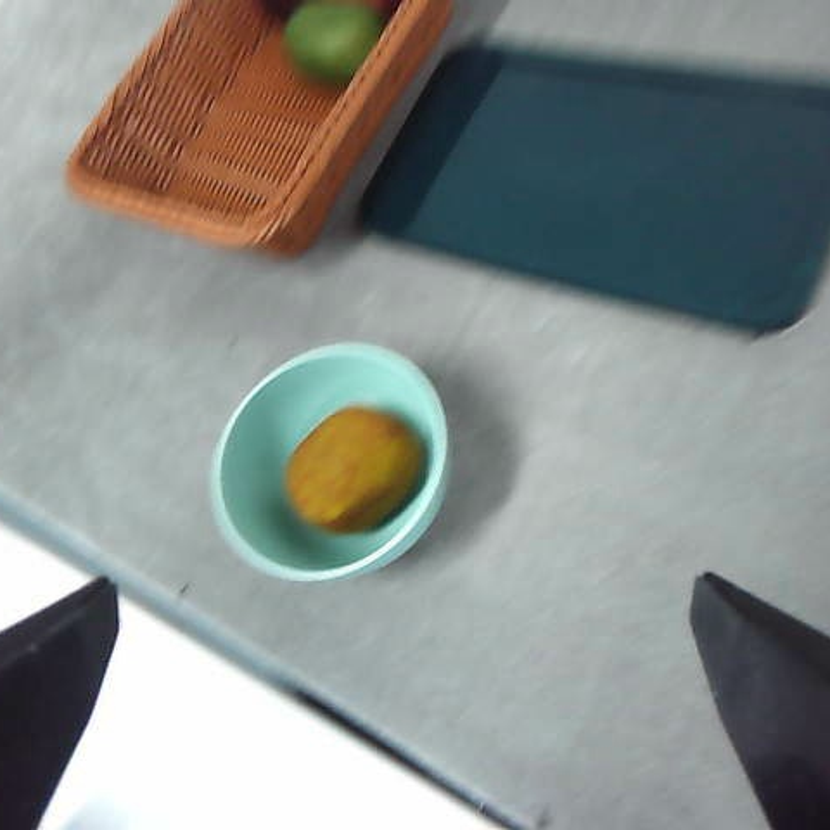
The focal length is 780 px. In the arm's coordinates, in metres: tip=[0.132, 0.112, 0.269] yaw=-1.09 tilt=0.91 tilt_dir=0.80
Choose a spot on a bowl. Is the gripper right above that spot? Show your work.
Bowl: pixel (256, 453)
Spot straight below the gripper: (624, 740)
Error right in the image ≈ -0.172 m
Error up in the image ≈ 0.143 m
Image right, in the arm's axes = (cos(yaw), sin(yaw)) = (cos(-1.09), sin(-1.09)) = (0.462, -0.887)
Image up, in the arm's axes = (-sin(yaw), cos(yaw)) = (0.887, 0.462)
Move = error right * image right + error up * image up = -0.172 * (0.462, -0.887) + 0.143 * (0.887, 0.462) = (0.047, 0.219) m
Target = tip + move = (0.132, 0.112) + (0.047, 0.219) = (0.179, 0.331) m
Distance to move = sqrt(0.047^2 + 0.219^2) = 0.224 m
Lined up (within 0.02 m)? 0.224 >= 0.02, so no
